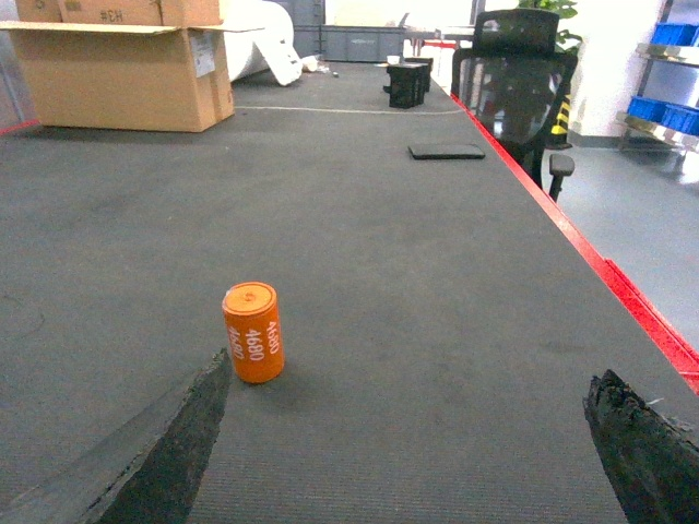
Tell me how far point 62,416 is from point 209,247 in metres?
0.300

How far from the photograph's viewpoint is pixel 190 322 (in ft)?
1.515

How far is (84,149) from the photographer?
3.320 feet

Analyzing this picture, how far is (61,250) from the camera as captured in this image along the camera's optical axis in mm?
593

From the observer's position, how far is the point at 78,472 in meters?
0.066

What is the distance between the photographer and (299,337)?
44.4 centimetres

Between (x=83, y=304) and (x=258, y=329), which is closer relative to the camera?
(x=258, y=329)

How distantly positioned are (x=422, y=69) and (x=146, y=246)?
3.933 feet

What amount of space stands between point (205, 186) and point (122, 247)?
25.1 centimetres

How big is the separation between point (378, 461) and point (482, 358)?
154 mm

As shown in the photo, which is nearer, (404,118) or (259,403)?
(259,403)

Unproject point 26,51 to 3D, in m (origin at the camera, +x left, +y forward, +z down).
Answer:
(0.813, 1.078, -0.543)

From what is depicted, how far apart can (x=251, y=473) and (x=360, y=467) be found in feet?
0.260

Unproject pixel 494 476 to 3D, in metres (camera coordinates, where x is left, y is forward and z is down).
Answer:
(-0.100, 0.319, 0.150)

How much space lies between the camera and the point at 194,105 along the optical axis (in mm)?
1109

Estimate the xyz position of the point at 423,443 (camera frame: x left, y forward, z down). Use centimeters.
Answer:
(-5.1, 34.0, 13.4)

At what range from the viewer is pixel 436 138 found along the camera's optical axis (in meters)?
1.153

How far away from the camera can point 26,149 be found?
100.6 cm

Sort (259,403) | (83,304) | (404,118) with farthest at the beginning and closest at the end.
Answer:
(404,118)
(83,304)
(259,403)

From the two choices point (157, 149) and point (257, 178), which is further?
point (157, 149)

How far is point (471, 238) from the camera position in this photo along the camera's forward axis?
65.5 cm

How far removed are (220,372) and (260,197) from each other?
71.5 cm

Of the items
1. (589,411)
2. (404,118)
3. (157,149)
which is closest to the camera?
(589,411)
